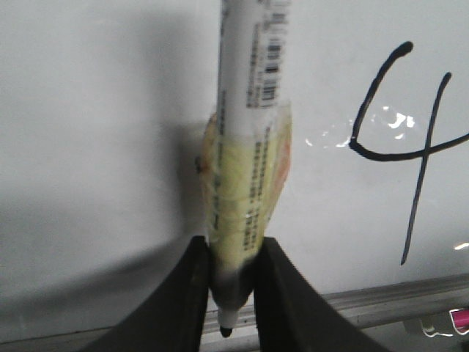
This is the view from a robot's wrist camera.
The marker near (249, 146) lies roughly 5 centimeters from the fingertips.
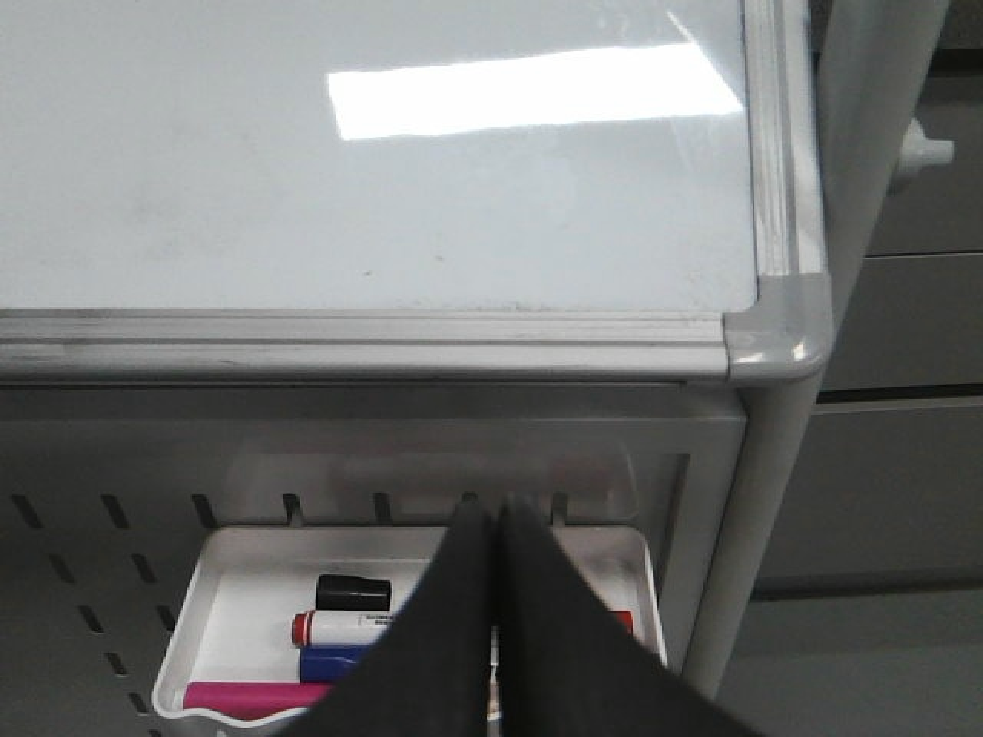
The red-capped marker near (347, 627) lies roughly 23 centimeters from the fingertips.
